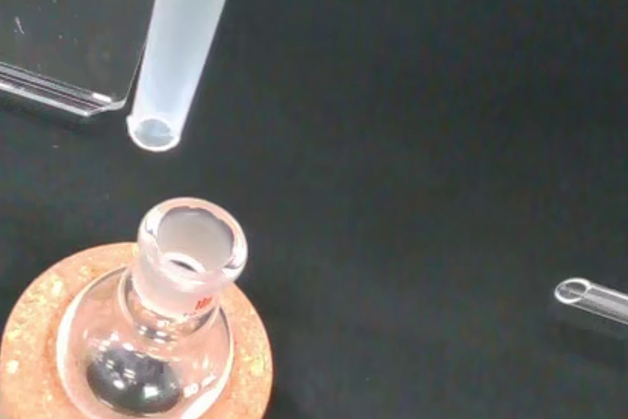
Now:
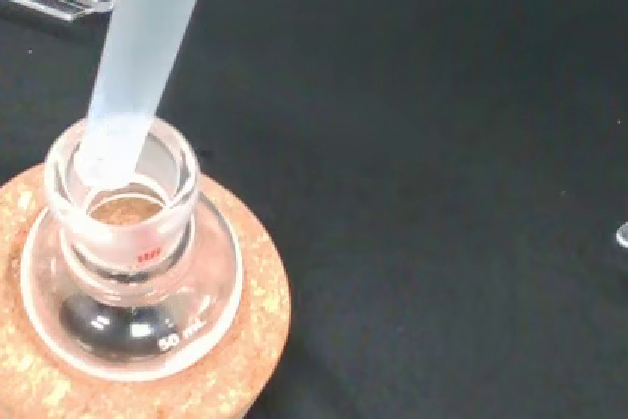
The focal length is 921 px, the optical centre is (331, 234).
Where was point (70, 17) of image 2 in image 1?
[87, 113]
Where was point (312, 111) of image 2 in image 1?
[293, 188]
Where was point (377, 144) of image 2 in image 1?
[349, 215]
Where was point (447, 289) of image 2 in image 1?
[407, 342]
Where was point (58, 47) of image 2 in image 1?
[77, 142]
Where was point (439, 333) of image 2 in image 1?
[400, 381]
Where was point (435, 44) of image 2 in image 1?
[400, 121]
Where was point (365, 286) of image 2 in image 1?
[337, 342]
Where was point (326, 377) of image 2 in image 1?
out of view
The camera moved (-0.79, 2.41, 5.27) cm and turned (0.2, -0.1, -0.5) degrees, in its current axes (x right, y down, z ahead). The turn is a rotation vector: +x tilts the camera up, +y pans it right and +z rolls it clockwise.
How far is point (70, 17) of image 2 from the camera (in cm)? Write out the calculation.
Match in image 1: (87, 113)
Lens distortion: small
Corrected for the turn = (87, 113) rotated by (-0.2, 0.1, 0.5) degrees = (90, 114)
Disparity in y = 114 − 17 = 97 px
Pixels from centre = 114 − 234 = -120 px
Depth = (focal length × move down − pixels from centre × move ahead) / disparity = (921 × 2.41 − (-120) × 5.27) / 97 = (2219.61 − (-632.4)) / 97 = 2852.01 / 97 = 29.4 cm
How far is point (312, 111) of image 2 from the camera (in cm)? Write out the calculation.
Match in image 1: (293, 188)
Lens distortion: small
Corrected for the turn = (293, 188) rotated by (-0.2, 0.1, 0.5) degrees = (295, 191)
Disparity in y = 191 − 111 = 80 px
Pixels from centre = 191 − 234 = -43 px
Depth = (focal length × move down − pixels from centre × move ahead) / disparity = (921 × 2.41 − (-43) × 5.27) / 80 = (2219.61 − (-226.61)) / 80 = 2446.22 / 80 = 30.6 cm
